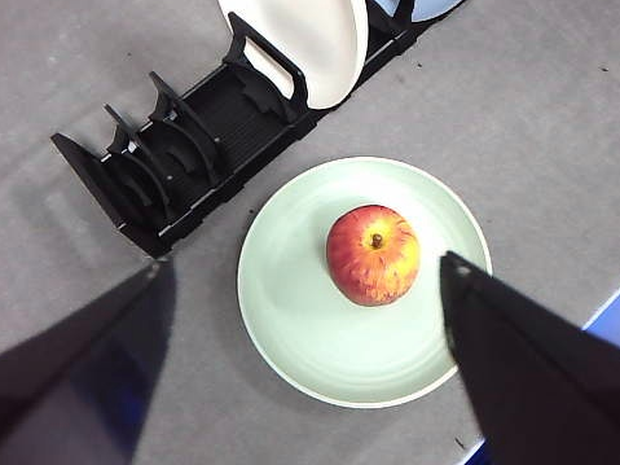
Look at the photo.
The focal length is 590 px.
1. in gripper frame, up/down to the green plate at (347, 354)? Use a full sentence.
The up/down move of the end effector in its own frame that lines it up with the green plate is 23.2 centimetres down.
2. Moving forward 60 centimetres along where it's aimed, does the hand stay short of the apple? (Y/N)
N
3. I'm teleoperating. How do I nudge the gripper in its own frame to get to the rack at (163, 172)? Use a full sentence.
Measured from the fingertips in gripper coordinates, the rack at (163, 172) lies 13.3 centimetres left, 13.3 centimetres down and 38.6 centimetres forward.
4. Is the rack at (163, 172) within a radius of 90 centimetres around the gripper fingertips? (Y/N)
Y
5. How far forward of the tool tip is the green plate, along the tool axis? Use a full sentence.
Depth-wise, along the approach, the green plate lies in front of the fingers by 25.7 centimetres.
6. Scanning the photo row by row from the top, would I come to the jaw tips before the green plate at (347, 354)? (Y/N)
Y.
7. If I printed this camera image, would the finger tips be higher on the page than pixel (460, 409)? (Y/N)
Y.
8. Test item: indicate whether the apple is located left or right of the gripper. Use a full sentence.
To center on the apple, the arm must translate right.
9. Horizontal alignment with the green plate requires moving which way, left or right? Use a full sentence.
To reach the green plate, the hand has to go right.
